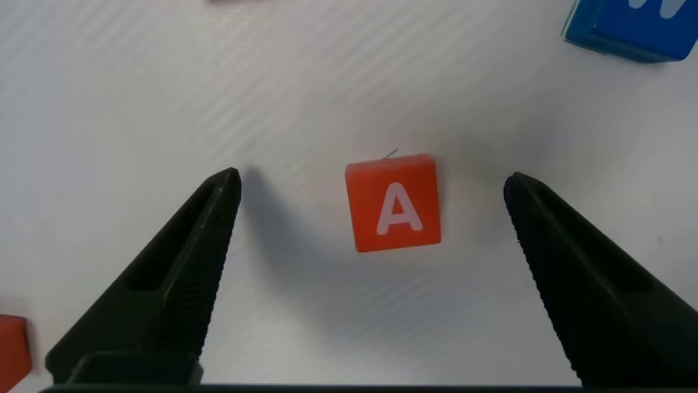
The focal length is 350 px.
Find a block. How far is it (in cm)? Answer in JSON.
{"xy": [395, 205], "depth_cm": 11.8}
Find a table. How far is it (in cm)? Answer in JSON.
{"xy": [131, 87], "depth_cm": 12.4}
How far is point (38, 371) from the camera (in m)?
0.160
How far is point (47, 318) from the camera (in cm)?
15.2
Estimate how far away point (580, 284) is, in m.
0.078
